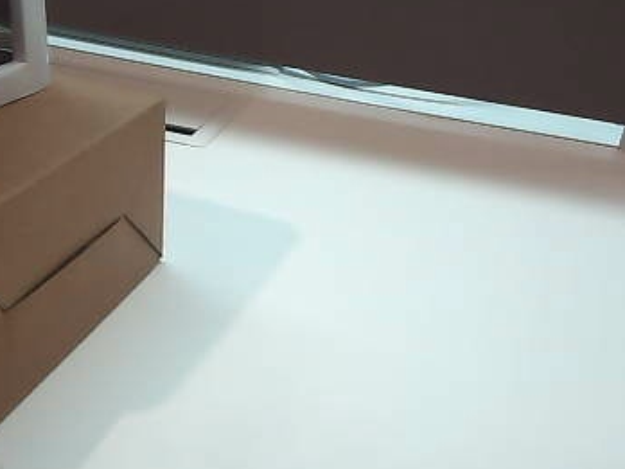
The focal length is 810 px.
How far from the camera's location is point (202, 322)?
388 mm

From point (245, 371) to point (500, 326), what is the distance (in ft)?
0.451

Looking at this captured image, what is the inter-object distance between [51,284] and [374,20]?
39.4cm

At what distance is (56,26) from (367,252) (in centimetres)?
40.7

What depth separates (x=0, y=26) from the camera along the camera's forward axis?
0.354 metres

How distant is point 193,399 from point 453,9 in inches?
15.58

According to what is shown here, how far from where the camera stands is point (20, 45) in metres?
0.361

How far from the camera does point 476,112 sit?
68.1 cm

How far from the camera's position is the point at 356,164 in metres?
0.575

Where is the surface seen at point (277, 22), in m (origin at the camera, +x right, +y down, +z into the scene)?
(-0.028, -0.168, 0.660)

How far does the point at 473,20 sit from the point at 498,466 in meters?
0.386

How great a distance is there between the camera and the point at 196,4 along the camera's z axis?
67.3 cm

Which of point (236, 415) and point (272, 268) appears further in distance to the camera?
point (272, 268)

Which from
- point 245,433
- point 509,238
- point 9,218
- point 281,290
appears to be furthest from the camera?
point 509,238

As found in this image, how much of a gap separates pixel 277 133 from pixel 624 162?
0.262 metres

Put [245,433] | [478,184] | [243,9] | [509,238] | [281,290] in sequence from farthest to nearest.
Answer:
[243,9] > [478,184] > [509,238] > [281,290] > [245,433]

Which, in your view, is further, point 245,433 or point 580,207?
point 580,207

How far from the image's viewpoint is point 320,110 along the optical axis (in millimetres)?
663

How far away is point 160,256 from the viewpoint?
0.428 metres

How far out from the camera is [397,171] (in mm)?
570

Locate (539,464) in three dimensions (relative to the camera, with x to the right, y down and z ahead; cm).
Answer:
(9.1, 9.3, 33.0)

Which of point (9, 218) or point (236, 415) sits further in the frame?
point (236, 415)

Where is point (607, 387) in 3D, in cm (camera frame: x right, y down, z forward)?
(13.6, 7.1, 38.1)
